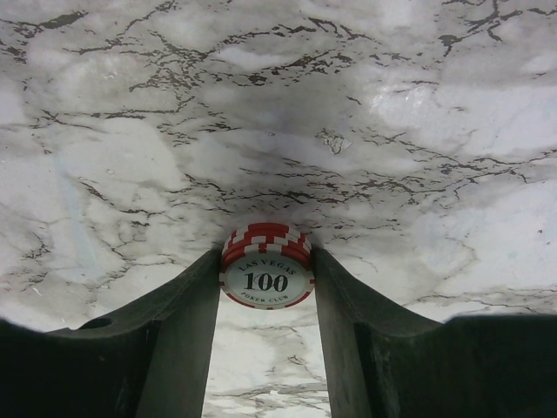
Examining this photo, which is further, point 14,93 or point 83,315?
point 83,315

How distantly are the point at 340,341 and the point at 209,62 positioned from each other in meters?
0.08

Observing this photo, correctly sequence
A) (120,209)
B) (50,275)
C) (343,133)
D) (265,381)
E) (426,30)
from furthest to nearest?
(265,381) → (50,275) → (120,209) → (343,133) → (426,30)

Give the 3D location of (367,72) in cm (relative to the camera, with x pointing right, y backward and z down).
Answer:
(2.5, -10.0, -4.0)

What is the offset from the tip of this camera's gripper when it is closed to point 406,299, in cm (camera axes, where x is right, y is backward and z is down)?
(6.9, -2.2, 2.5)

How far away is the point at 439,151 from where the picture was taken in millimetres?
116

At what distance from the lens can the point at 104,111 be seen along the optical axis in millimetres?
108

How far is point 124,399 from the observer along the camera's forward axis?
2.42 inches

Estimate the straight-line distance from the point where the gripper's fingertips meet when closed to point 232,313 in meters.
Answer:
0.05

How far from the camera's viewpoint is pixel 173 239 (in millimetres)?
145

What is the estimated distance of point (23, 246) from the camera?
14.9 centimetres

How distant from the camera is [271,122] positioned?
11.0cm

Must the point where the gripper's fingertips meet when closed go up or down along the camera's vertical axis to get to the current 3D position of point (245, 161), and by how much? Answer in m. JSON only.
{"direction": "up", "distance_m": 0.037}

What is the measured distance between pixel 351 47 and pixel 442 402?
0.09 metres

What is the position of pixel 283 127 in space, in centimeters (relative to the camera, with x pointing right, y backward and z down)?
(0.1, -11.2, -2.7)

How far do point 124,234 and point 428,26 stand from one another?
0.435ft

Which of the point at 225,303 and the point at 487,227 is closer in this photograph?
the point at 487,227

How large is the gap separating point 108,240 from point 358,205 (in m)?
0.11

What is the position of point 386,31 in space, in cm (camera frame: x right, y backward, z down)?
(2.9, -9.3, -4.9)

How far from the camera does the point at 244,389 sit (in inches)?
9.56

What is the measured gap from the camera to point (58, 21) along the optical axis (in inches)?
3.61

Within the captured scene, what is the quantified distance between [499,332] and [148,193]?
122mm

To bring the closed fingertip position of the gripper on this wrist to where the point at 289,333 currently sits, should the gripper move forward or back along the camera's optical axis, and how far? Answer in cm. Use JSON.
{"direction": "forward", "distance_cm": 4.4}

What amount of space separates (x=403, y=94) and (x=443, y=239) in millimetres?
70

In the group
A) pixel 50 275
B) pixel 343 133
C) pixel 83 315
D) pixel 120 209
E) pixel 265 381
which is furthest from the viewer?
pixel 265 381

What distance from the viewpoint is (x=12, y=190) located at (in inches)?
5.08

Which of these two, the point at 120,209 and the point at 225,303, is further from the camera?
the point at 225,303
